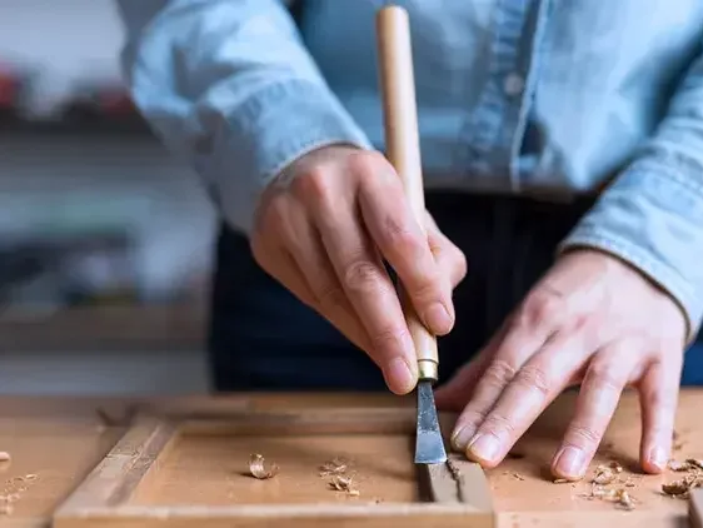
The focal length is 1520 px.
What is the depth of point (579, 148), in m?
0.95
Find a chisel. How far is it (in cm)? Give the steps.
Pixel: (414, 193)
Edges: (392, 5), (433, 463)
Size in pixels = sqrt((433 - 392)^2 + (463 - 5)^2) = 460 px
True size ≈ 24.9 cm
Depth = focal length * true size / size in pixels = 1520 * 24.9 / 460 = 82.3 cm
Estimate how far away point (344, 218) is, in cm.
80.5
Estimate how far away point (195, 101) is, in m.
0.94
